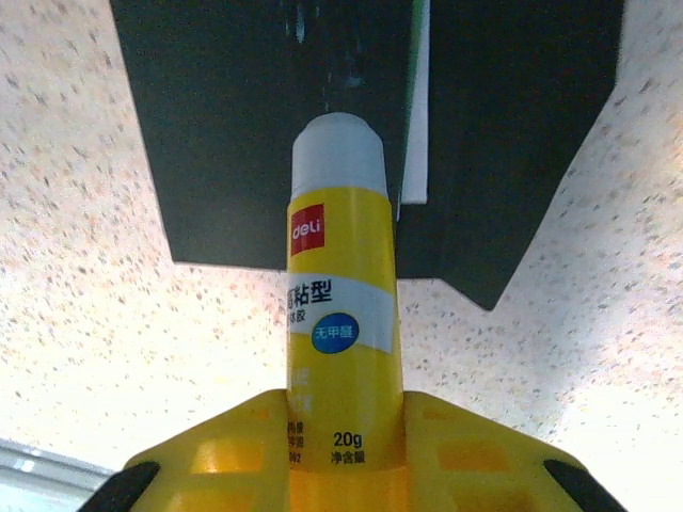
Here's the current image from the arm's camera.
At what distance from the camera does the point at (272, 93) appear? 153mm
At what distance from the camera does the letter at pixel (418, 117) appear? 152mm
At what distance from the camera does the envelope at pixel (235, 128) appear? 162mm
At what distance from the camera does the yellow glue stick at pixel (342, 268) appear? 82mm
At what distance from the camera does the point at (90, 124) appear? 171mm
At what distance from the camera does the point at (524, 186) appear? 160mm
